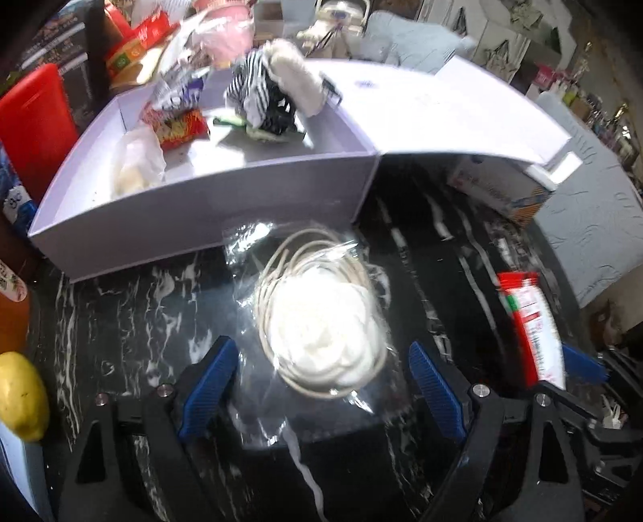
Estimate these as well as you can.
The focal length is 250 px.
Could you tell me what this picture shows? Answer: A gripper with blue pads reaches over a black marbled surface toward a clear plastic bag holding a coiled white cord, with an open pale box of assorted items behind it.
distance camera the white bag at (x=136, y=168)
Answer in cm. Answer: 13.3cm.
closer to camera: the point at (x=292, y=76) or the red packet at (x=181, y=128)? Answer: The point at (x=292, y=76).
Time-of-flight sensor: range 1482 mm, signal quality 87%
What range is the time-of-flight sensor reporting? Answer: 1482 mm
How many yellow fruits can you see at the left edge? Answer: Just one
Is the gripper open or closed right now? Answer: It's open
